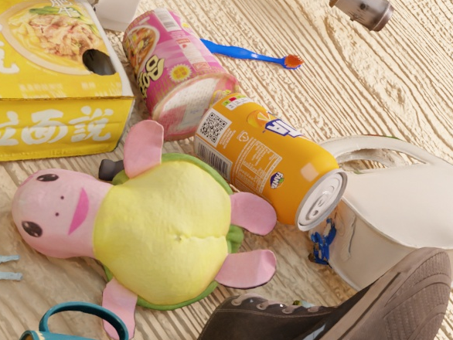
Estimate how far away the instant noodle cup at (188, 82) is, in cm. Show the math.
Endpoints: (127, 26), (204, 113)
Physical span ~ 11.9 cm
Apparent span = sqrt((204 - 127)**2 + (113 - 26)**2) = 116 px
Focal length ~ 710 px
Distance = focal length * physical span / apparent span = 710 * 11.9 / 116 = 72.8 cm
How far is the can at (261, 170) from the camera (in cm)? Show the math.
Endpoints: (206, 110), (333, 209)
Physical span ~ 15.6 cm
Apparent span = sqrt((333 - 206)**2 + (209 - 110)**2) = 161 px
Distance = focal length * physical span / apparent span = 710 * 15.6 / 161 = 68.8 cm
